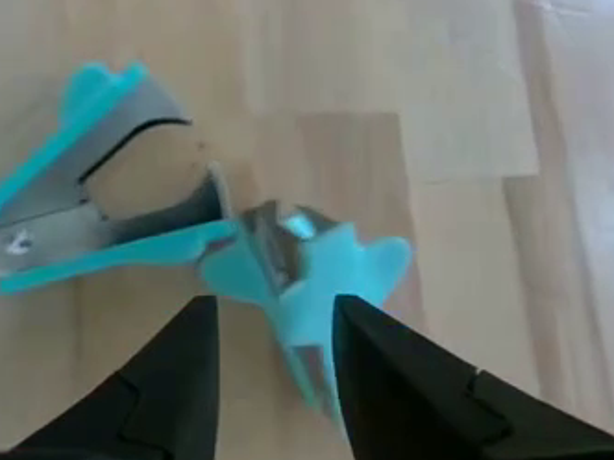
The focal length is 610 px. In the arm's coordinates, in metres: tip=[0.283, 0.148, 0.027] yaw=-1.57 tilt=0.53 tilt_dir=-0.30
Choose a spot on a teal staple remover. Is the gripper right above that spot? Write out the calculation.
Teal staple remover: pixel (50, 183)
Where the gripper would land: (274, 330)
Offset right in the picture ≈ -0.047 m
Offset up in the picture ≈ 0.032 m
Picture right, in the arm's axes = (cos(yaw), sin(yaw)) = (cos(-1.57), sin(-1.57)) = (0.001, -1.000)
Picture up, in the arm's axes = (-sin(yaw), cos(yaw)) = (1.000, 0.001)
Move = offset right * picture right + offset up * picture up = -0.047 * (0.001, -1.000) + 0.032 * (1.000, 0.001) = (0.032, 0.047) m
New position = tip + move = (0.283, 0.148) + (0.032, 0.047) = (0.315, 0.195) m
Length of the move = sqrt(0.032^2 + 0.047^2) = 0.057 m
Lined up (within 0.02 m)? 0.057 >= 0.02, so no
